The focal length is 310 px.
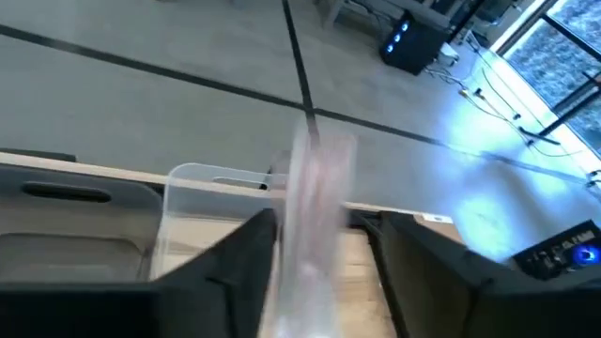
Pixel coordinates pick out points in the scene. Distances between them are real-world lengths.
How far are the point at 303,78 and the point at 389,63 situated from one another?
136.8 cm

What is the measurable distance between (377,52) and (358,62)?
515 millimetres

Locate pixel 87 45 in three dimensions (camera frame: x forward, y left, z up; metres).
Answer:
(1.656, 1.163, 0.681)

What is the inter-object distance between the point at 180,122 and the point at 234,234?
5.358ft

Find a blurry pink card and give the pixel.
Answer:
(315,203)

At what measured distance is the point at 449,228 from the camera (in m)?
0.51

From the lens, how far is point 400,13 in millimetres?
3321

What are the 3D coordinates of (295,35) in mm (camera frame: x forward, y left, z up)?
(2761, 52, 1221)

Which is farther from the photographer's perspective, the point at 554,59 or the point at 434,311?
the point at 554,59

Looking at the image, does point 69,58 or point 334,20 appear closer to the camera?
point 69,58

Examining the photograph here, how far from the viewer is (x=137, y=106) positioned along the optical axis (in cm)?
153.3

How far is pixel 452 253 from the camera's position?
72mm

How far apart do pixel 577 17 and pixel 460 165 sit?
3.03 m

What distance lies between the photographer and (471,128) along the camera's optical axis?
3.04 m

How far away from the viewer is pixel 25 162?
225 mm

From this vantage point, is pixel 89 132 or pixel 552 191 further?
pixel 552 191

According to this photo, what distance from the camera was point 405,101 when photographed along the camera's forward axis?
9.199 feet

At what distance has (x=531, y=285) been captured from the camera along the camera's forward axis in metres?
0.06
